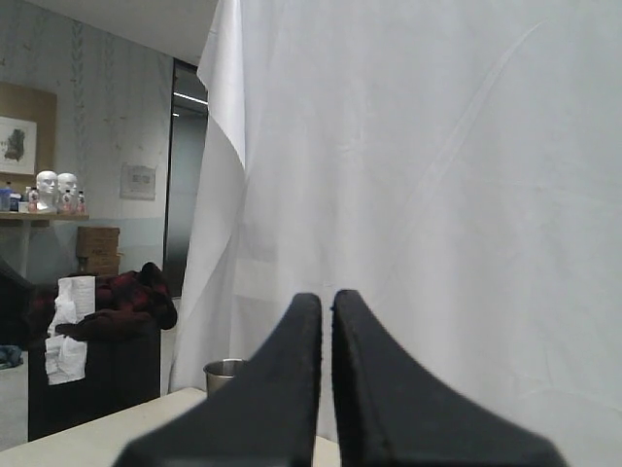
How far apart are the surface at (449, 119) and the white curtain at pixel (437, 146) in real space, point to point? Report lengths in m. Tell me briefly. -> I'd say 0.04 m.
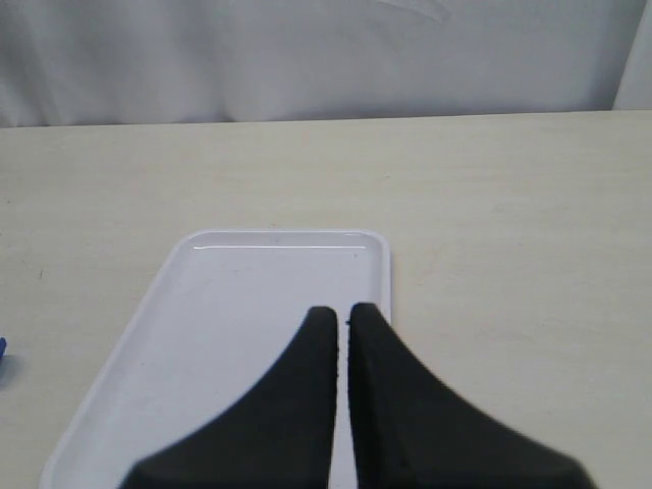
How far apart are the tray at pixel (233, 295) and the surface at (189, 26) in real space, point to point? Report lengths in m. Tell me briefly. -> I'd say 0.39 m.
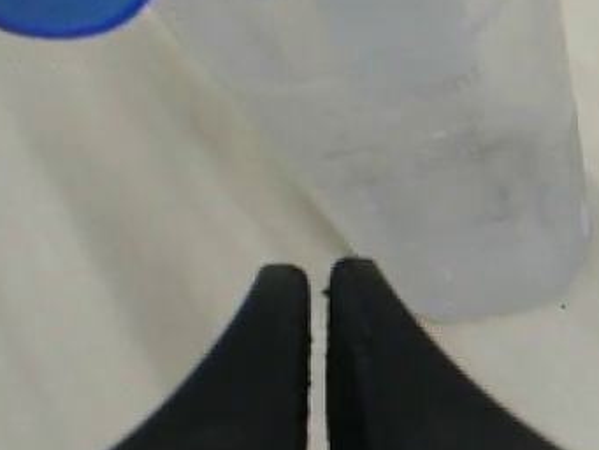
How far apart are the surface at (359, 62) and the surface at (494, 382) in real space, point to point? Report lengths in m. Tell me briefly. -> I'd say 0.13 m.
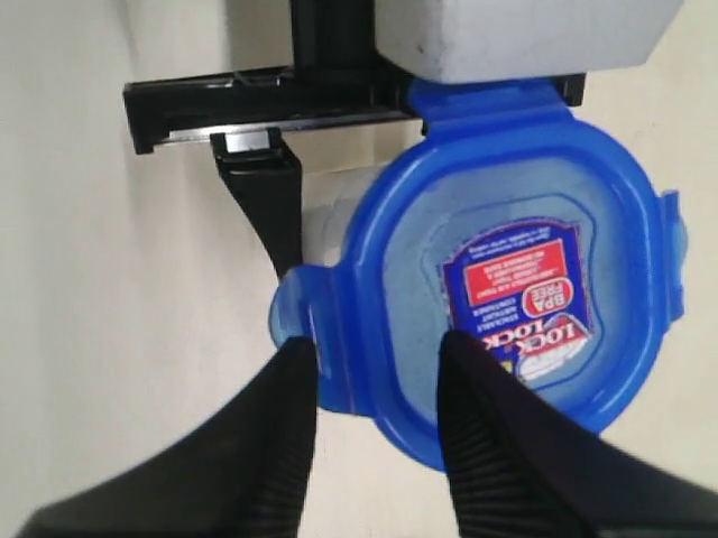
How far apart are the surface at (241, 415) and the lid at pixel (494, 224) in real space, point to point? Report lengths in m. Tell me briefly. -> I'd say 0.07 m.
